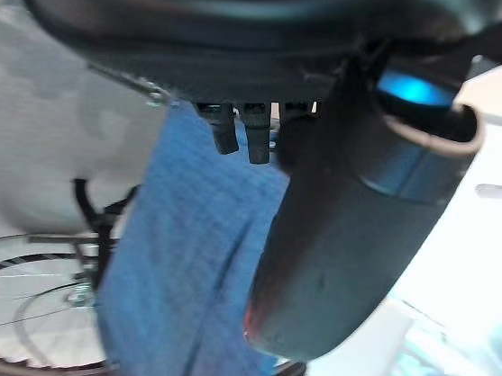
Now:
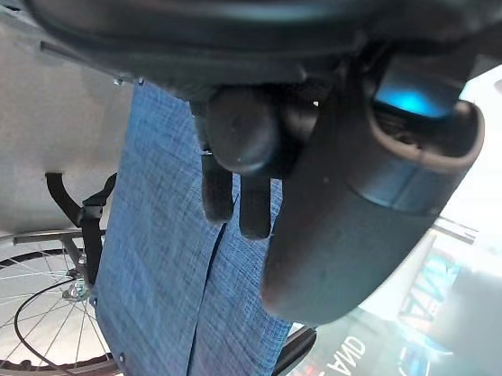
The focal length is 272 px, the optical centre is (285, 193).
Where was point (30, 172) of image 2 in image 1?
[58, 177]
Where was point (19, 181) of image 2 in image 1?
[49, 182]
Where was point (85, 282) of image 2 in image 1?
[88, 287]
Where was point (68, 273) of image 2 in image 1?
[73, 278]
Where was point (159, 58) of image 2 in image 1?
on the gripper
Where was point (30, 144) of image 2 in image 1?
[72, 152]
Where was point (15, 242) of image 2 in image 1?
[24, 239]
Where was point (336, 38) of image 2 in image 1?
on the gripper
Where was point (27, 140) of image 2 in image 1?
[72, 149]
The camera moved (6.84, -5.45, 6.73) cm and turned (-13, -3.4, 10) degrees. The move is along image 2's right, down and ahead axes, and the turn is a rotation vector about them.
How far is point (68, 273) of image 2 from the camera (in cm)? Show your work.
Match in image 1: (73, 278)
Lens distortion: small
With the camera's turn undone = (73, 278) rotated by (13, 3.4, -10) degrees = (119, 242)
Shift in x = 119 − 68 = 51 px
Pixels from centre = 119 − 285 = -166 px
Depth = (focal length × move right − pixels from centre × move ahead) / shift = (272 × 6.84 − (-166) × 6.73) / 51 = (1860.48 − (-1117.18)) / 51 = 2977.66 / 51 = 58.4 cm
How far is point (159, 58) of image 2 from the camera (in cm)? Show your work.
Match in image 1: it moves with the camera, so can't triangulate
Depth ≈ 4.7 cm
